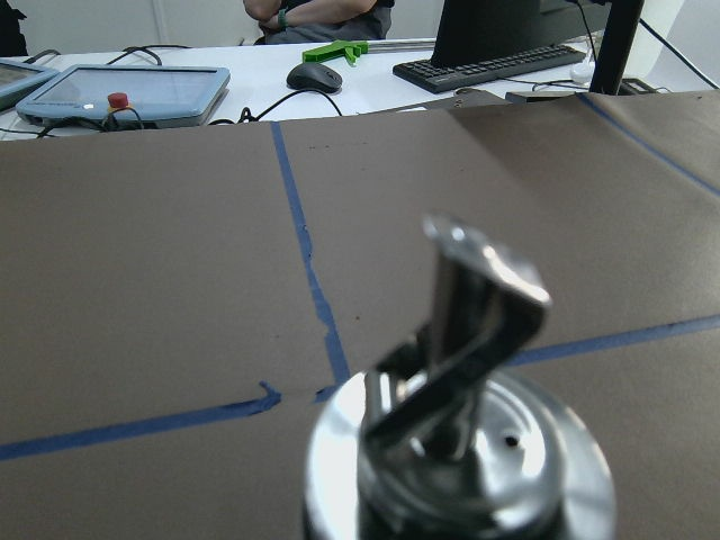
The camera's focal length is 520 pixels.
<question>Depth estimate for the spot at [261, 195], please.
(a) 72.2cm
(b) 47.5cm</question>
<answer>(b)</answer>
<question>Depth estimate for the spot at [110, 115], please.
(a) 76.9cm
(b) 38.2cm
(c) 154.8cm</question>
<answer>(a)</answer>
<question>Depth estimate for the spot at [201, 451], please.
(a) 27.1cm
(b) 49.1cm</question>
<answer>(a)</answer>
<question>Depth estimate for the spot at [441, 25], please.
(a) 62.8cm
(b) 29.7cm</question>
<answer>(a)</answer>
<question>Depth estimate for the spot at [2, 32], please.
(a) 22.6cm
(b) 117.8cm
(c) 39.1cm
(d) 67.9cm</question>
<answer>(b)</answer>
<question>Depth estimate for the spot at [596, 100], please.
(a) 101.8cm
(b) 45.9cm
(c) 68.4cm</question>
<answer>(c)</answer>
